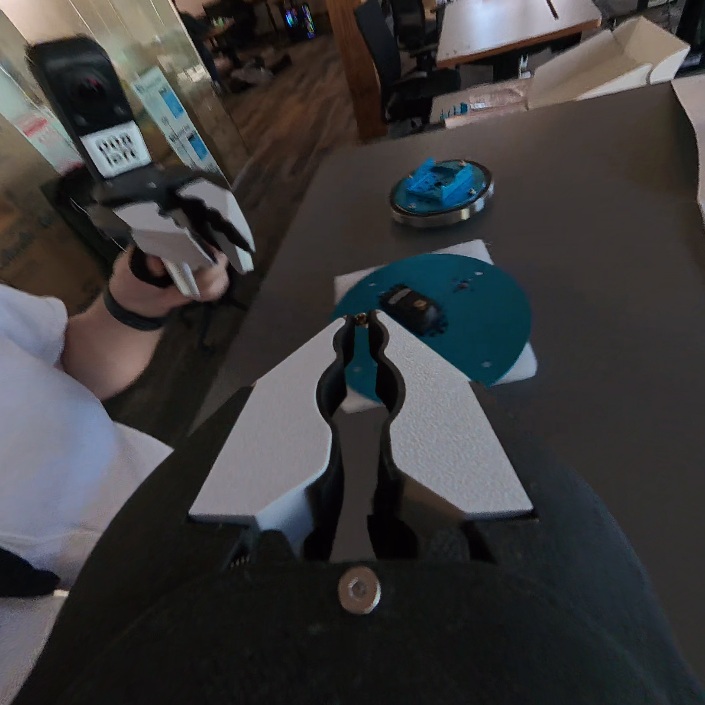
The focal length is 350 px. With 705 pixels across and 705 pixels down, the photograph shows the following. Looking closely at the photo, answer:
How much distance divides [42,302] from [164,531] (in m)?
0.403

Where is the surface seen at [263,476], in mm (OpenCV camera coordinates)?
(-18, 25, 72)

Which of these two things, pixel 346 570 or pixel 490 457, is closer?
pixel 346 570

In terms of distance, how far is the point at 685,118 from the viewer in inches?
11.65

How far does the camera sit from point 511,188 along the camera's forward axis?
31.1 cm

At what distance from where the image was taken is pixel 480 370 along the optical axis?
0.581 feet

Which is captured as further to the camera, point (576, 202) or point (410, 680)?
point (576, 202)

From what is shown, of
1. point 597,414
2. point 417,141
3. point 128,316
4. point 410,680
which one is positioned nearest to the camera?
point 410,680

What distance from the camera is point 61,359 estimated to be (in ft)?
1.221

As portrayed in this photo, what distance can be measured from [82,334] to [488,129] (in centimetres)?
49.2

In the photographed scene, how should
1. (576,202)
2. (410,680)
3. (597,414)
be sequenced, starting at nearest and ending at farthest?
(410,680), (597,414), (576,202)

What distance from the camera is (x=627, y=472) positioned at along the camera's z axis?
6.23 inches

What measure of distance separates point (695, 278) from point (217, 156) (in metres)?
3.873

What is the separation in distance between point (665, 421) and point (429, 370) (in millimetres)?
150

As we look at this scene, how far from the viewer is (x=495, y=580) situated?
0.051 meters

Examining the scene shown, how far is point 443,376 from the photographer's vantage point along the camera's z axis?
0.320 feet

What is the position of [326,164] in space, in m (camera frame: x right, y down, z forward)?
(-0.032, -0.249, 0.458)

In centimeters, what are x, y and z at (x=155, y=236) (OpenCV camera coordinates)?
(-11.8, -7.0, 21.4)

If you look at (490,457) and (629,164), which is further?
(629,164)

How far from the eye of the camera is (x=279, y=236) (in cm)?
265.4

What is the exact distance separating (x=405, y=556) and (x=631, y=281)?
21.6 centimetres

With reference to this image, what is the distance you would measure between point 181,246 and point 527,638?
22.9 centimetres

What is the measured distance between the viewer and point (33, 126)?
6.549 feet
